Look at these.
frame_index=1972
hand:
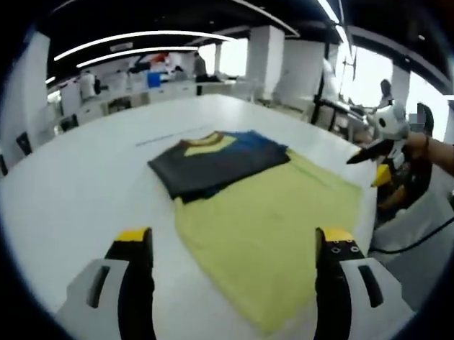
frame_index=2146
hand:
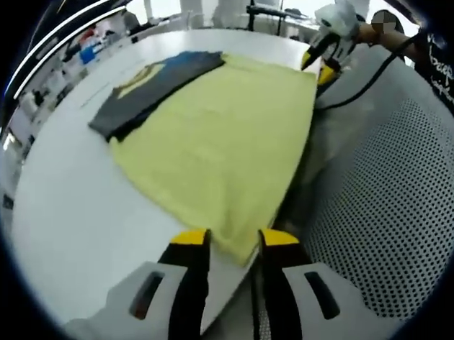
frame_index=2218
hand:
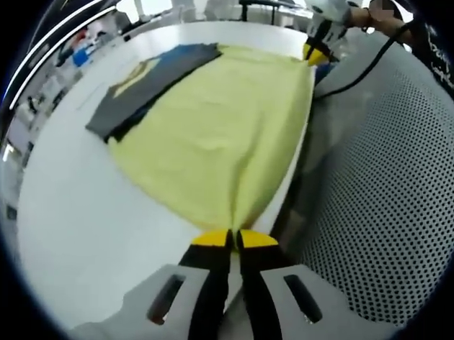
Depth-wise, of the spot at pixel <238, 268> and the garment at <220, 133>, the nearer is the spot at pixel <238, 268>.
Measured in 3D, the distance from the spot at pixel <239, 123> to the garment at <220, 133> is 2.7 cm.
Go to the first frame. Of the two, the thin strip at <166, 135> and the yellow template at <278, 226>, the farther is the thin strip.
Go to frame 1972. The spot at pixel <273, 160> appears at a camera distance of 35.6 cm.
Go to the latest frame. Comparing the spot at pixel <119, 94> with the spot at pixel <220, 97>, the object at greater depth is the spot at pixel <119, 94>.
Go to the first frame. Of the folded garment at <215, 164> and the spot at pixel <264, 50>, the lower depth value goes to the folded garment at <215, 164>.
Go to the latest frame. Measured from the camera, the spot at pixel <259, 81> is 21.7 cm away.
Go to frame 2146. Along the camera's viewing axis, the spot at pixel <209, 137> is 18.5 cm out.
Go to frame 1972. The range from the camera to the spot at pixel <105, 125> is 57.2 cm.
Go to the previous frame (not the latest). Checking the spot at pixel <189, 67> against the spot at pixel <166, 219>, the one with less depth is the spot at pixel <166, 219>.
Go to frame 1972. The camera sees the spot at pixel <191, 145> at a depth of 39.6 cm.
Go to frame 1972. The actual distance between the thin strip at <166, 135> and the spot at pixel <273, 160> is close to 33.3 cm.
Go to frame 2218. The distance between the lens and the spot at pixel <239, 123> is 18.0 cm.
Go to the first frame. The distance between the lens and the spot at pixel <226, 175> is 30.0 cm.
